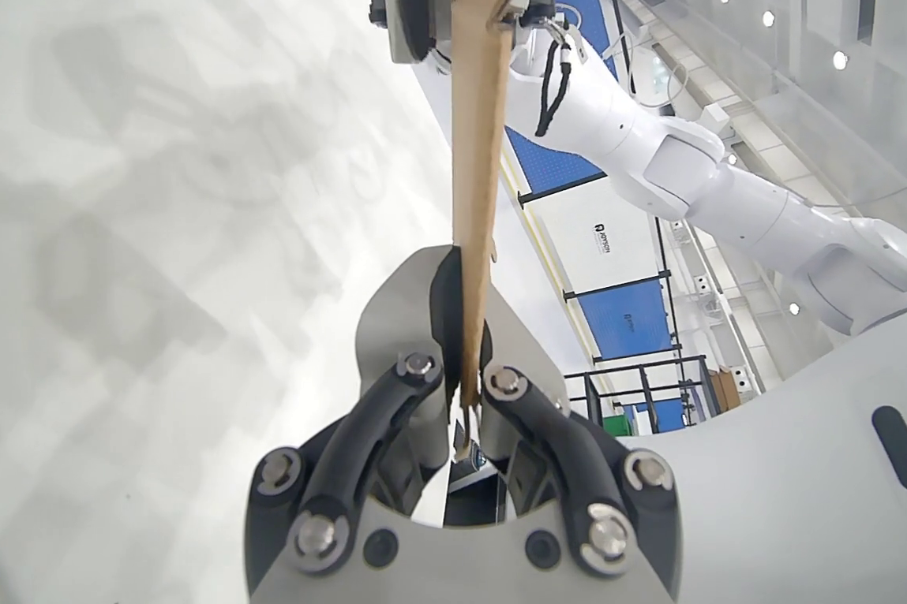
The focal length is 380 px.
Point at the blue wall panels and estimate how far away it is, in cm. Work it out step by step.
Location: (621, 326)
Edge pixels: (590, 329), (667, 312)
Size in pixels = √((667 − 590)² + (329 − 312)²) = 79 px
Actual size ≈ 77.5 cm
Depth = focal length × actual size ÷ size in pixels = 380 × 77.5 ÷ 79 = 372.8 cm
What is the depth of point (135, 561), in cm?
14.8
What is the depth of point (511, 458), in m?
0.088
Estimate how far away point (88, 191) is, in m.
0.165
